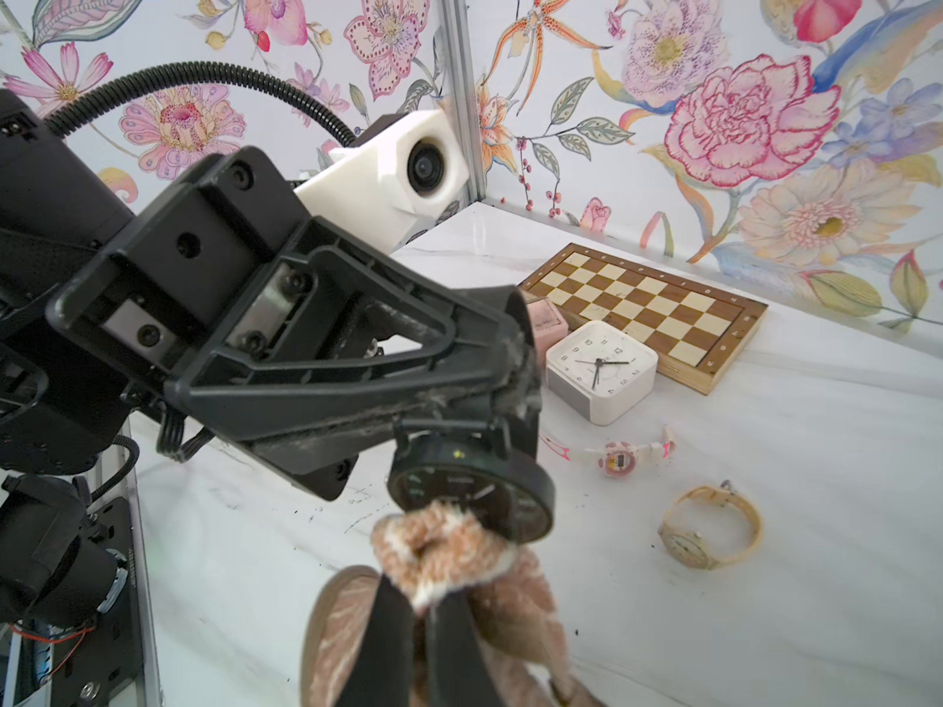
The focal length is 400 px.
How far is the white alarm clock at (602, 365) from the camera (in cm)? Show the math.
Physical span ≈ 9.7 cm
Edge pixels: (570, 406), (628, 334)
Span in the image = √((628 − 570)² + (406 − 334)²) = 92 px
Depth = focal length × physical span ÷ span in the image = 400 × 9.7 ÷ 92 = 42.2 cm
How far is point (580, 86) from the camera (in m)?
0.587
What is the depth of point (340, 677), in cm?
9.4
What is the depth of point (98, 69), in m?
0.477
